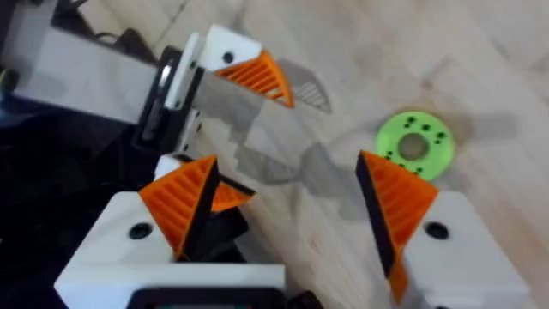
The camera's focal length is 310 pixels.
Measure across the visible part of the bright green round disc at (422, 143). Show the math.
True span: about 8.7 cm
Opposite edges: (384, 124), (451, 159)
Span in the image = sqrt((451 - 384)^2 + (159 - 124)^2) = 76 px
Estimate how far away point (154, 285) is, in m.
0.12
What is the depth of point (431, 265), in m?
0.11
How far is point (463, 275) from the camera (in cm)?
10.1
